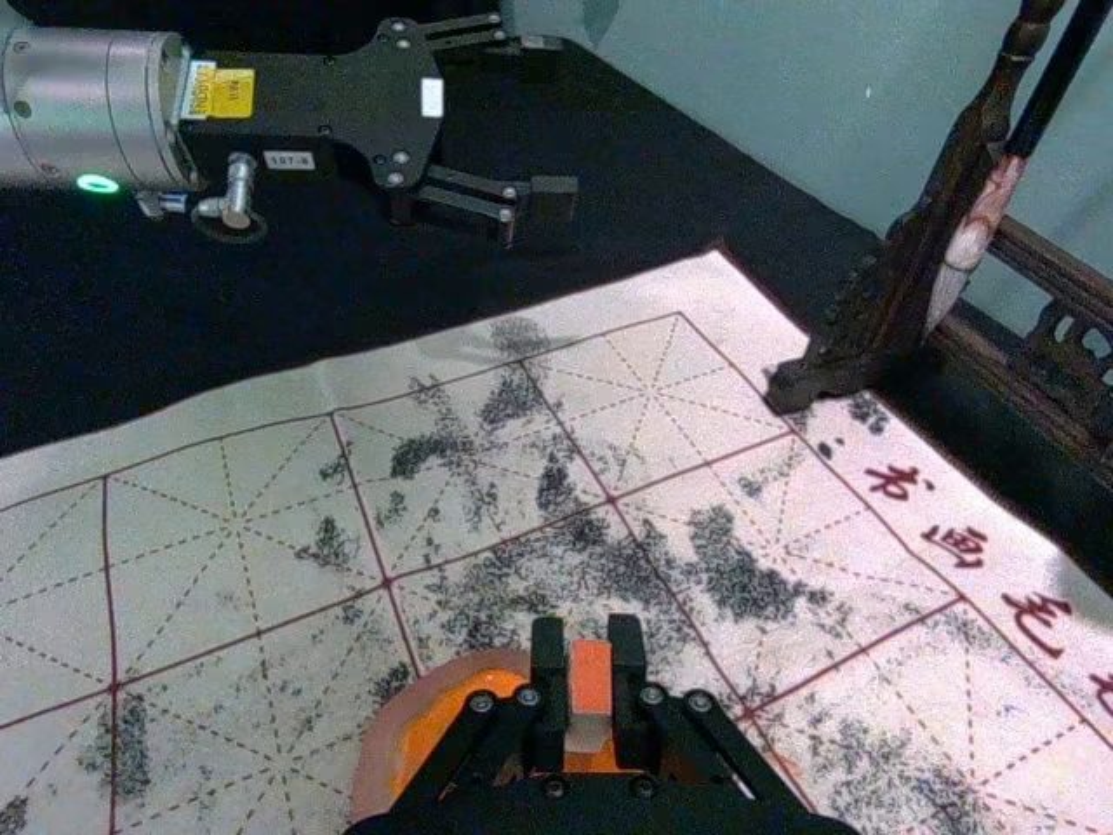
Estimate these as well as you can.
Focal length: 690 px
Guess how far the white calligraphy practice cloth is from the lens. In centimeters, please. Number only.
25.8
